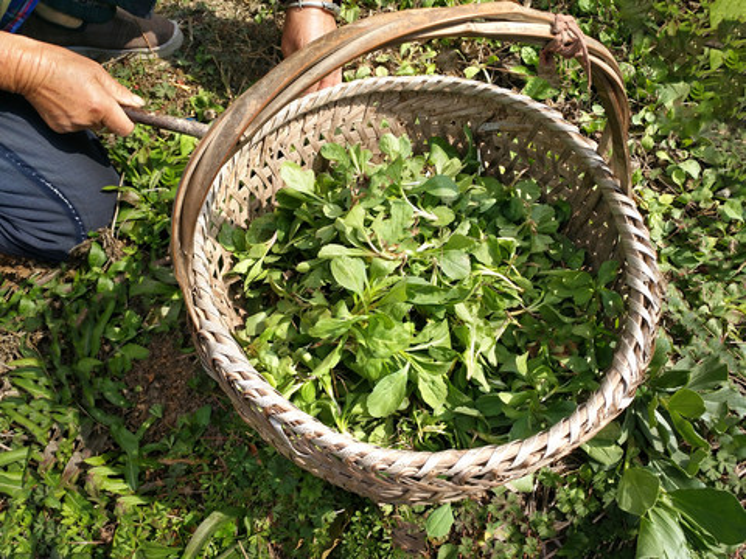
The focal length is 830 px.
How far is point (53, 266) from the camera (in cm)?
93.9
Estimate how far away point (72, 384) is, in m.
0.879
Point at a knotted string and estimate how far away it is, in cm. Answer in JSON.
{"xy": [566, 44], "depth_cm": 62.9}
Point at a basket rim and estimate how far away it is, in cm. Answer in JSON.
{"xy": [484, 454], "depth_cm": 63.2}
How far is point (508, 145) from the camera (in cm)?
84.8
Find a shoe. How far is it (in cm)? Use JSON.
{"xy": [111, 36], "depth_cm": 101.9}
